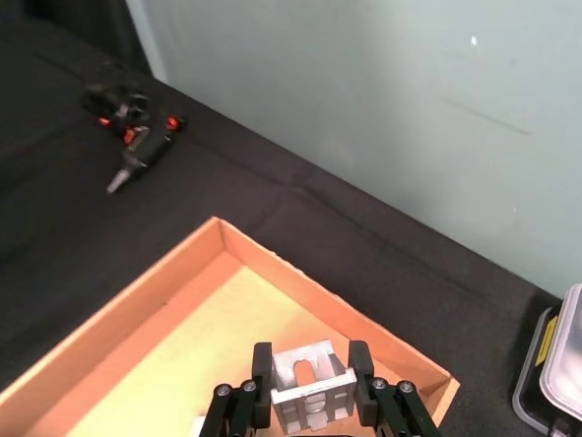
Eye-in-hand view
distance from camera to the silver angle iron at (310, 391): 13.9 cm
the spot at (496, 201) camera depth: 59.6 cm
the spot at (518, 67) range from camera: 46.2 cm
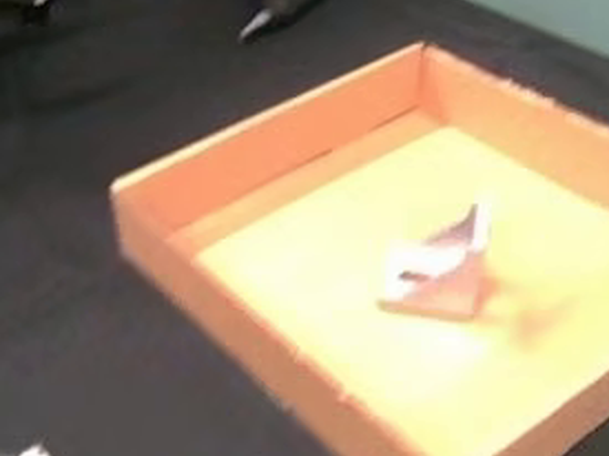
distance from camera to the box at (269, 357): 33.5 cm
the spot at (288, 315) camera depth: 38.0 cm
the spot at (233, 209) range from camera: 43.4 cm
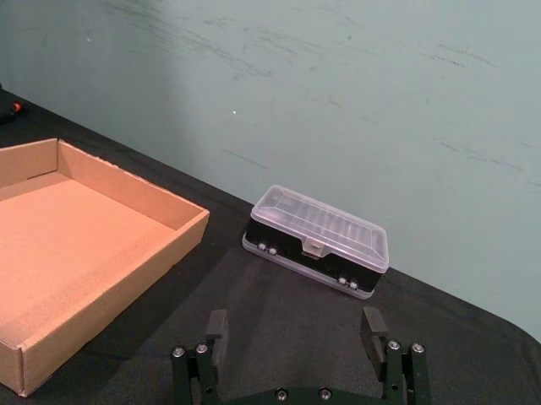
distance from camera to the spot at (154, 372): 21.9 cm
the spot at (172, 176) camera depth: 45.9 cm
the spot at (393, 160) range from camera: 63.2 cm
